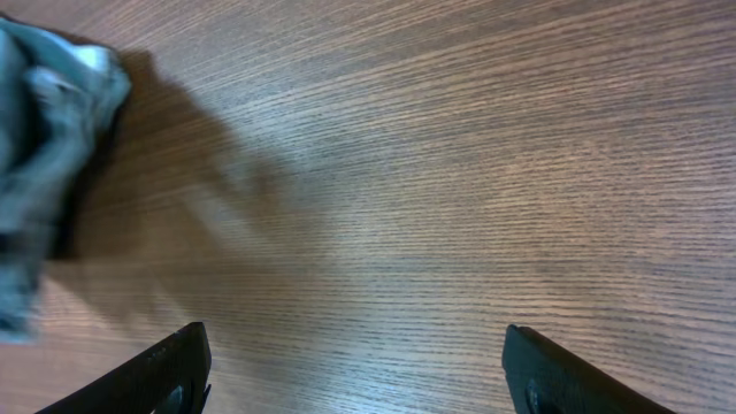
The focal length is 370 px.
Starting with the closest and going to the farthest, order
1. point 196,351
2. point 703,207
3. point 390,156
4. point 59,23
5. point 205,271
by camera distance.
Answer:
point 196,351 → point 703,207 → point 390,156 → point 205,271 → point 59,23

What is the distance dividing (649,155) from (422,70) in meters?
0.096

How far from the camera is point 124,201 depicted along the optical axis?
0.916 ft

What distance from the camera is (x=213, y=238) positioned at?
0.789 feet

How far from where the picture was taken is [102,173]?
0.288 m

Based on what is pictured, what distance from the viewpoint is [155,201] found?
0.263m

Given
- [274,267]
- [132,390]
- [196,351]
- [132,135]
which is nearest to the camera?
[132,390]

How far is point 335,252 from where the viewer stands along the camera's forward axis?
7.88 inches

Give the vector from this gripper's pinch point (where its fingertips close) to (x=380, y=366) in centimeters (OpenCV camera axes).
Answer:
(0.8, 4.9, 10.0)

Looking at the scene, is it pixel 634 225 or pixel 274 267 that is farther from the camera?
pixel 274 267

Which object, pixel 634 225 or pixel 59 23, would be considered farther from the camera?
pixel 59 23

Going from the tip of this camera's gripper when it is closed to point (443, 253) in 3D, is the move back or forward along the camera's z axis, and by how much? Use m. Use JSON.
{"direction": "forward", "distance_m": 0.079}

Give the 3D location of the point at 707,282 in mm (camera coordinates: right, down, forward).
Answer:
(123, 27, 132)

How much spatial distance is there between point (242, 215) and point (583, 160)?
0.596ft

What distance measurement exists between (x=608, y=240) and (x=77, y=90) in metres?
0.323

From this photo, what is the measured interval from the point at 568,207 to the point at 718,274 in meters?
0.052

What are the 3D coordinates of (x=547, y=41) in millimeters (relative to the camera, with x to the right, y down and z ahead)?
(73, -65, 147)

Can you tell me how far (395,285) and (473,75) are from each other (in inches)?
4.12

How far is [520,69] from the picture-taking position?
152 millimetres

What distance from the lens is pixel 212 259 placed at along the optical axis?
243 millimetres

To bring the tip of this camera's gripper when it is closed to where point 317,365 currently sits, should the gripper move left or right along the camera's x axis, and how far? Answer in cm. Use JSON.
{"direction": "left", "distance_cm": 2.6}

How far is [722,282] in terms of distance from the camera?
0.428 ft

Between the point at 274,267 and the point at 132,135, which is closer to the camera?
the point at 274,267

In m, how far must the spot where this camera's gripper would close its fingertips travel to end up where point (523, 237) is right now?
0.095

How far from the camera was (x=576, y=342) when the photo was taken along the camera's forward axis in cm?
15.3

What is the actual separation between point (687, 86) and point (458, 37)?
85mm

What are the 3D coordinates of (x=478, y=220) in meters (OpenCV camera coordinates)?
(0.051, 0.007, 0.166)
